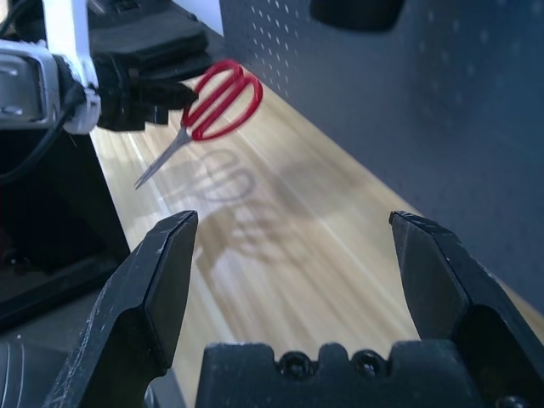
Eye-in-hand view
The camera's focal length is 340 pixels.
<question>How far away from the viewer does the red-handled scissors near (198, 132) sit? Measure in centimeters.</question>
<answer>32.6</answer>
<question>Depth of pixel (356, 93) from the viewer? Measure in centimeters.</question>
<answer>37.9</answer>
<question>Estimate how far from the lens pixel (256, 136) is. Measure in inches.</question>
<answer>18.7</answer>
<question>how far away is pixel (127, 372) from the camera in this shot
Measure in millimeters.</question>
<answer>74</answer>
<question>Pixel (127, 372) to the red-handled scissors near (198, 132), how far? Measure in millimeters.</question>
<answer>275</answer>
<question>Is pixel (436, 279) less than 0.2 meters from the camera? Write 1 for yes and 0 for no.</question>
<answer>1</answer>
